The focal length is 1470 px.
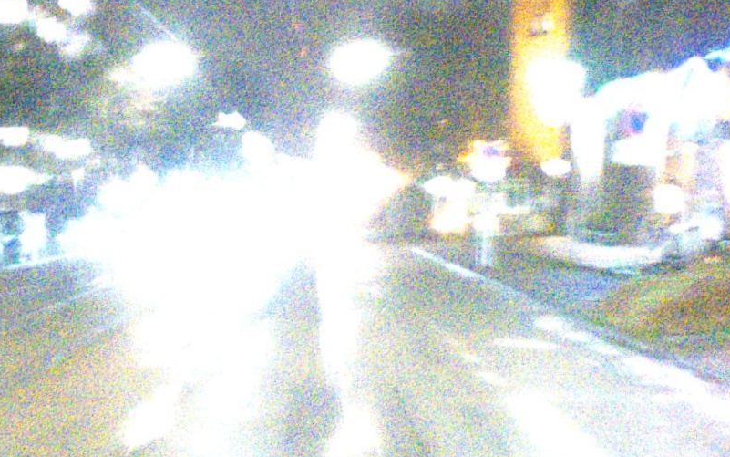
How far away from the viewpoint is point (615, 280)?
2268cm

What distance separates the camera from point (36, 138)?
160ft

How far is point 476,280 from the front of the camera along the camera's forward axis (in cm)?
4039

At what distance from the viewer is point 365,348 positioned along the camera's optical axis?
1679 cm

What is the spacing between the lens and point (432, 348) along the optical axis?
17473 mm

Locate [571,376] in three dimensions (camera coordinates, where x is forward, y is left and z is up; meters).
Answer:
(15.15, -2.12, -1.44)

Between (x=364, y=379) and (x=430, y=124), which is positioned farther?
(x=430, y=124)

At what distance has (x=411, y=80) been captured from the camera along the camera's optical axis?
4010 cm

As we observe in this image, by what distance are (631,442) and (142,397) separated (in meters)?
4.23

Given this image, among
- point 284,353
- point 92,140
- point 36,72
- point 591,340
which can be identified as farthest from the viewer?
point 92,140

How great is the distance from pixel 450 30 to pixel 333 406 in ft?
95.3

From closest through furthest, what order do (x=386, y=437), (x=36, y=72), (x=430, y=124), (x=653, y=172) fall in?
(x=386, y=437)
(x=653, y=172)
(x=430, y=124)
(x=36, y=72)

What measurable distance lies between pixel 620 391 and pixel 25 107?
37217 millimetres

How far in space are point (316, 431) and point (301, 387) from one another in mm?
2673

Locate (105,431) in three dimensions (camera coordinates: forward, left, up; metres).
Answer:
(10.84, 1.91, -1.42)

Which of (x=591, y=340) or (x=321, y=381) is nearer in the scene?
(x=321, y=381)

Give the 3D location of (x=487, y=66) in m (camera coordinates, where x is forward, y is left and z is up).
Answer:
(40.15, -3.33, 4.23)

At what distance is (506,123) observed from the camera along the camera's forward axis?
40.3 meters

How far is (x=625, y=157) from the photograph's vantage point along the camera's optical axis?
22.7 m

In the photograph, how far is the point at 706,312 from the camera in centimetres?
1939

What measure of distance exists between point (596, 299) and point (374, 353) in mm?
6288

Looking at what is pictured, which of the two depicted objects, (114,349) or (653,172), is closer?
(114,349)

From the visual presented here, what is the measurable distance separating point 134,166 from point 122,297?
6153mm
